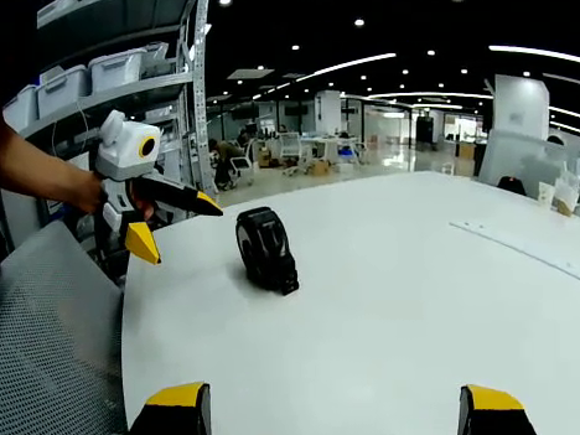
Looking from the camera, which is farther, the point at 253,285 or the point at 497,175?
the point at 497,175

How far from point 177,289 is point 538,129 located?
548.0cm

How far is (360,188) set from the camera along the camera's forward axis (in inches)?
28.52

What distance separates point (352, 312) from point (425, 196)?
522 mm

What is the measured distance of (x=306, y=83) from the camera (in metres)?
5.23

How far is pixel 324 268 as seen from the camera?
328mm

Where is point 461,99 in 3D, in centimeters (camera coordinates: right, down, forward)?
(343.3, -270.3, 431.2)

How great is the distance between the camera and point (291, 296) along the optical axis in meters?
0.28

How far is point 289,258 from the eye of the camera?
0.30 metres

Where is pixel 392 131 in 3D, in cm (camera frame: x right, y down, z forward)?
(203.7, -185.4, 498.9)

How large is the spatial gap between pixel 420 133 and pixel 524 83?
251.2cm

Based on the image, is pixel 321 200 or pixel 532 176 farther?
pixel 532 176

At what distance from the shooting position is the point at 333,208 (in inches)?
22.02

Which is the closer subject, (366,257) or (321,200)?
(366,257)

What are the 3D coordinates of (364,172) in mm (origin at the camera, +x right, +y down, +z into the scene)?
(1175, -738, 4058)

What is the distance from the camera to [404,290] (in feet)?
0.87

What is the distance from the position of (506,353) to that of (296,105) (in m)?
5.89

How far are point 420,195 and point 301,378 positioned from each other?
62.0 cm

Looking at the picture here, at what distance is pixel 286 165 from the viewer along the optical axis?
462.8 centimetres

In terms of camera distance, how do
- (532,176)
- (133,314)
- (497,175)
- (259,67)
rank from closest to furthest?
(133,314) → (532,176) → (497,175) → (259,67)

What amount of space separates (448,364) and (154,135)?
0.39m

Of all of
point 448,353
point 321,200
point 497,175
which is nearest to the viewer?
point 448,353

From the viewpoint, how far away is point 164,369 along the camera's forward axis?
0.19 metres
